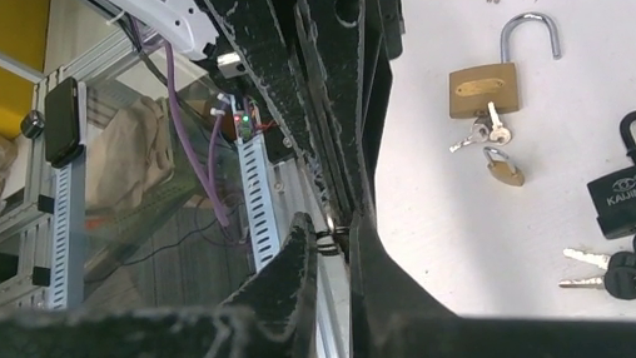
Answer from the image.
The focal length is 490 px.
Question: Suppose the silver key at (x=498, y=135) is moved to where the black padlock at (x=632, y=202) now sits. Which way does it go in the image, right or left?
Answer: Right

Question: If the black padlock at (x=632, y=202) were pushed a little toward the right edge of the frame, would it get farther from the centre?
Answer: Yes

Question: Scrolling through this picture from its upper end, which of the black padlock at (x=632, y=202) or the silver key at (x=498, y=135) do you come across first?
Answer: The silver key

